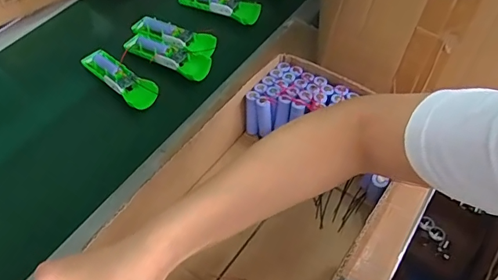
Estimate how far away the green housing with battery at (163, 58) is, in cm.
72.0
